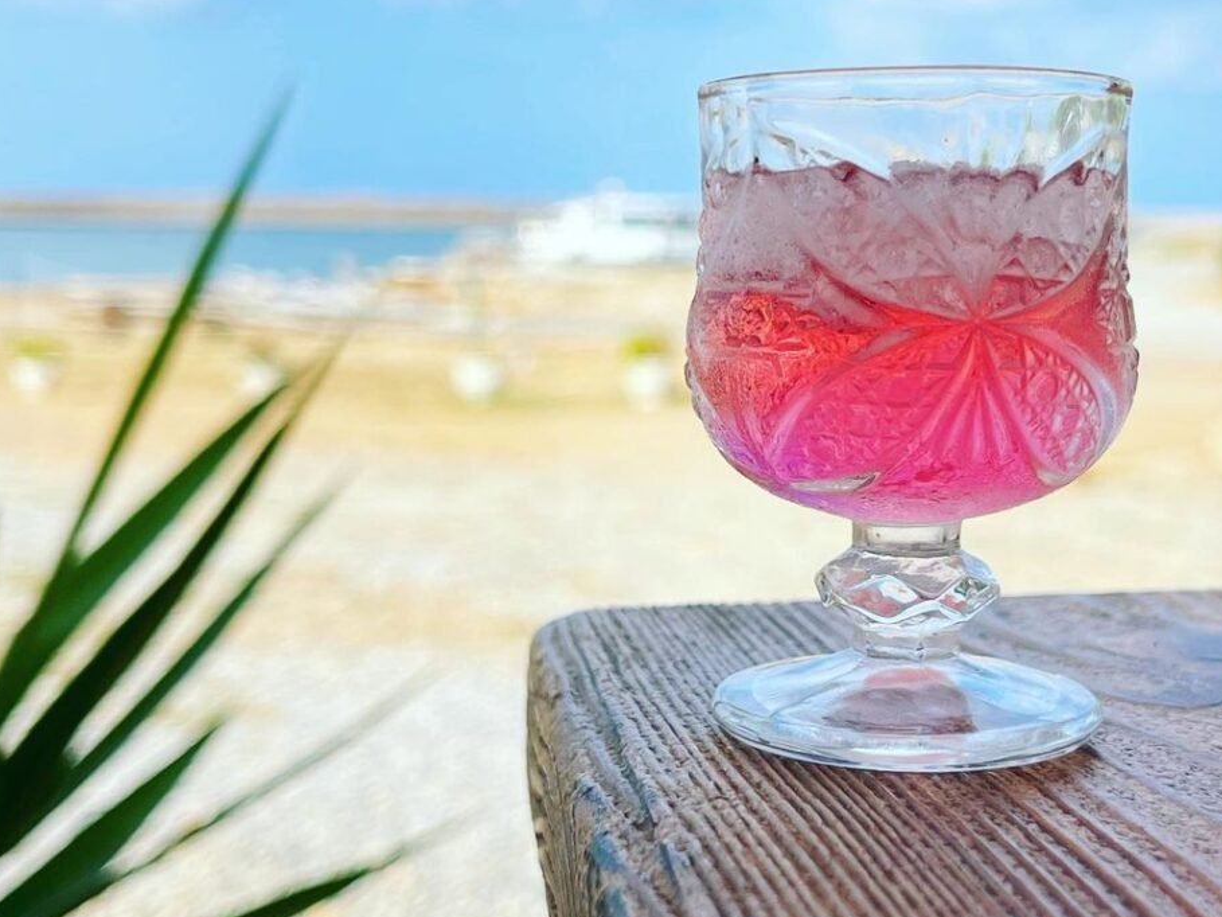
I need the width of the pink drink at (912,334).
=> 79 mm
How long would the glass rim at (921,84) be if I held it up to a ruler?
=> 77 mm
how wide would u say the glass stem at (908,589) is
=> 33 mm
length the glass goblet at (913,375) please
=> 125 mm
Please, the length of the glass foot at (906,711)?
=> 71 mm
